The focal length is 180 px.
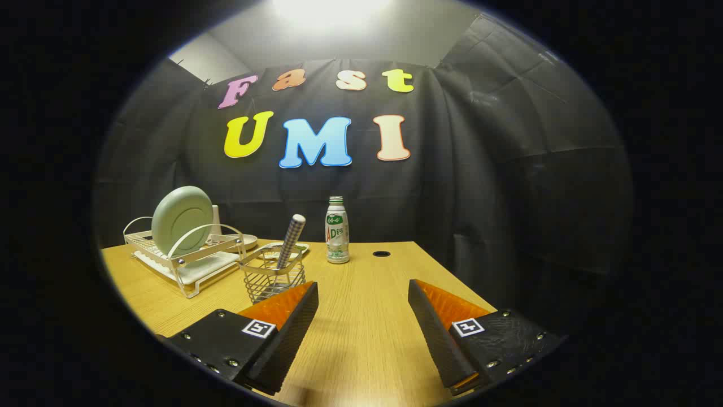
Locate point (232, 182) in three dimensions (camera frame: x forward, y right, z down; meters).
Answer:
(0.763, -0.690, -0.169)

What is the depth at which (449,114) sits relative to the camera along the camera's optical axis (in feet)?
2.731

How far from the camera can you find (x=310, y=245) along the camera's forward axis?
64.2 cm

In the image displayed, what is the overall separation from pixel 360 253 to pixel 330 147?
23.07 inches

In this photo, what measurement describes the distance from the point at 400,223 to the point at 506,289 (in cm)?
59.5

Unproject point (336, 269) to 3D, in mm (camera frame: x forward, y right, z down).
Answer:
(426, -71, 165)

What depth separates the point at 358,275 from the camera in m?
0.399

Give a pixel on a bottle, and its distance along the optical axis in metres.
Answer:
[337,230], 0.458 metres

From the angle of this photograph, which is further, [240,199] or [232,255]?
[240,199]

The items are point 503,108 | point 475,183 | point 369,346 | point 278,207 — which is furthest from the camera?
point 278,207

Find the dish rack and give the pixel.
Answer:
(189, 257)

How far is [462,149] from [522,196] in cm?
42.0

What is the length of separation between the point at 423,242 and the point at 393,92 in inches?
38.28

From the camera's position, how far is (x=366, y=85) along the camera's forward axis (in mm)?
849

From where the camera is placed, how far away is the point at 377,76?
0.856 metres

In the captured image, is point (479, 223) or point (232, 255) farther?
point (479, 223)

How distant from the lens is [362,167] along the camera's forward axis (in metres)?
0.845

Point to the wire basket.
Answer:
(273, 280)

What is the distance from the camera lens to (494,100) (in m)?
0.496

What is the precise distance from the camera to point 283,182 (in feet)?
2.612
